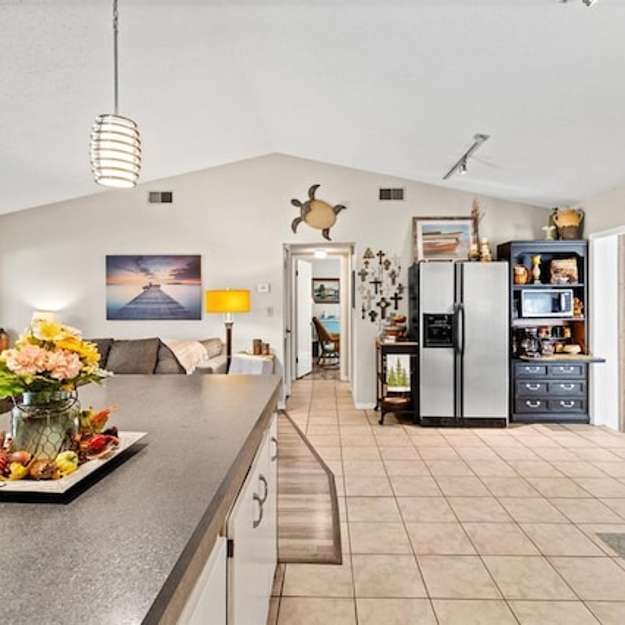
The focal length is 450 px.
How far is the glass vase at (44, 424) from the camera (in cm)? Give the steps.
Opposite edges: (10, 424), (78, 424)
True size ≈ 16.0 cm
Size in the image = 78 − 10 = 68 px
Depth = focal length × true size ÷ size in the image = 450 × 16.0 ÷ 68 = 105.9 cm
